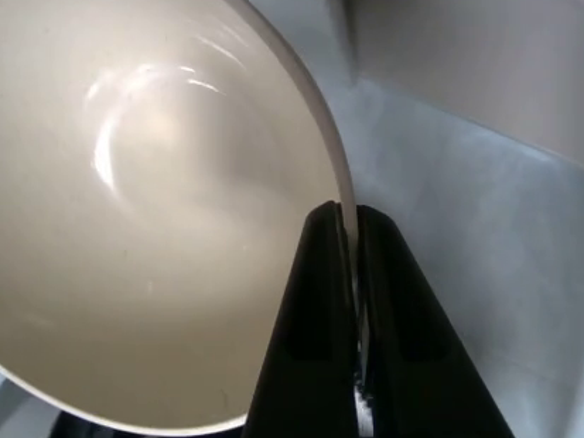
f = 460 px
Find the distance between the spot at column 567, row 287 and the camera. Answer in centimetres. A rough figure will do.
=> Maybe 58 centimetres.
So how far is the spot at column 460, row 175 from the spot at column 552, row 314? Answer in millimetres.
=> 219 millimetres
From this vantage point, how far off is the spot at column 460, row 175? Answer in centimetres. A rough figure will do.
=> The spot at column 460, row 175 sits about 61 centimetres away.
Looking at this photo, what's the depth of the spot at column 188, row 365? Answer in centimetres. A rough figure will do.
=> About 17 centimetres.
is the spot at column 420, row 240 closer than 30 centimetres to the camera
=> no
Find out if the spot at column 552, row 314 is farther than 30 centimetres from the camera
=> yes
